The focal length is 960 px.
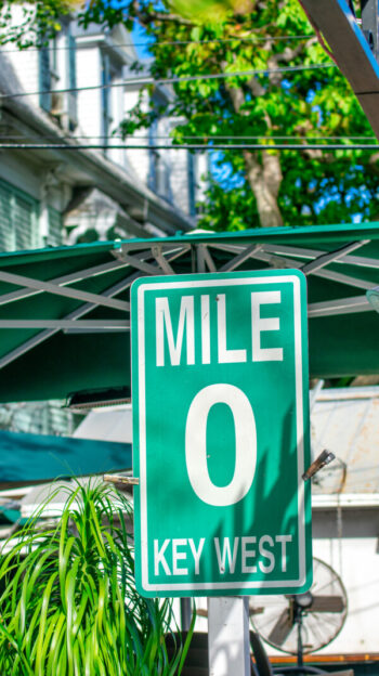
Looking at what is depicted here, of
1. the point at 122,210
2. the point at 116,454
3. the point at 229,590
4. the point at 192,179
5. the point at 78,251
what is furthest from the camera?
the point at 192,179

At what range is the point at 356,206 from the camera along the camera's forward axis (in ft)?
56.5

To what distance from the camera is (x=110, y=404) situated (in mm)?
7102

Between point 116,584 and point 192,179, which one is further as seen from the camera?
point 192,179

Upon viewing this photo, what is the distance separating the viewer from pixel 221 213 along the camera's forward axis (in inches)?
707

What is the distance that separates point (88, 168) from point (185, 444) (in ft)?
51.9

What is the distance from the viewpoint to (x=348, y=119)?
44.4ft

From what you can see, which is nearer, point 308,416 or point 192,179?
point 308,416

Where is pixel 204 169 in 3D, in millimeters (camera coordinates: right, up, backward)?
(398, 4587, -26156)

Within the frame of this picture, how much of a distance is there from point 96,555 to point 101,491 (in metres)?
0.22

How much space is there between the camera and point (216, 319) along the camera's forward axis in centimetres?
260

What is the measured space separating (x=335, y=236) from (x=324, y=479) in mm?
7175

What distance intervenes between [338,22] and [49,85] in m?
15.9

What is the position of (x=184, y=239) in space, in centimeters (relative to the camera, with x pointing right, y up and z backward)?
(-2, 41, -399)

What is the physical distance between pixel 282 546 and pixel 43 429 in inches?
537

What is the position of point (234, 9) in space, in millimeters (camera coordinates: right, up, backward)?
(106, 773, -2258)

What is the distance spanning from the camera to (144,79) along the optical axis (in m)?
19.1

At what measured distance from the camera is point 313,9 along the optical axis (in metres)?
2.44

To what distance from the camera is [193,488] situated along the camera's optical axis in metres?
2.54

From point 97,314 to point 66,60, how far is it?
1299cm

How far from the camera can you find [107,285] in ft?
20.4

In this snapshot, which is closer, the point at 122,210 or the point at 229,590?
the point at 229,590

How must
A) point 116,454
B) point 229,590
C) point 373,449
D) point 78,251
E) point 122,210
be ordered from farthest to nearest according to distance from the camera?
point 122,210, point 373,449, point 116,454, point 78,251, point 229,590
